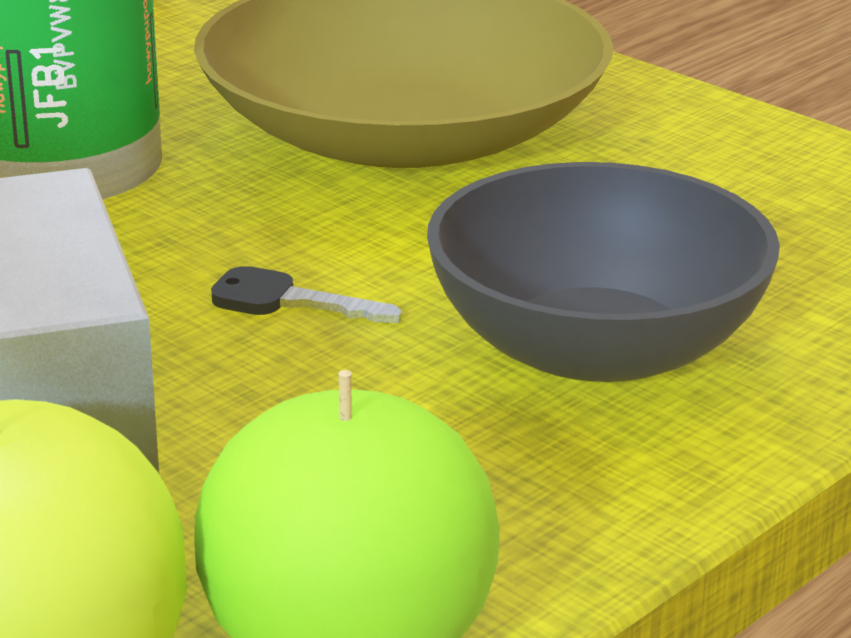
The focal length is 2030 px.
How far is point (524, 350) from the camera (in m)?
0.504
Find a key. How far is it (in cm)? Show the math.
Location: (281, 292)
Endpoints: (214, 283), (402, 317)
Apparent size = √((402 − 214)² + (317 − 283)²) = 191 px
Real size ≈ 5.5 cm
Distance from the camera = focal length × real size ÷ apparent size = 2030 × 5.5 ÷ 191 = 58.5 cm
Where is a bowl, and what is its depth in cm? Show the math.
Location: (602, 266)
Endpoints: (435, 272), (773, 272)
Apparent size = 773 − 435 = 338 px
Real size ≈ 8.5 cm
Distance from the camera = focal length × real size ÷ apparent size = 2030 × 8.5 ÷ 338 = 51.1 cm
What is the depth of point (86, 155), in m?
0.608
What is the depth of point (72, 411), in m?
0.398
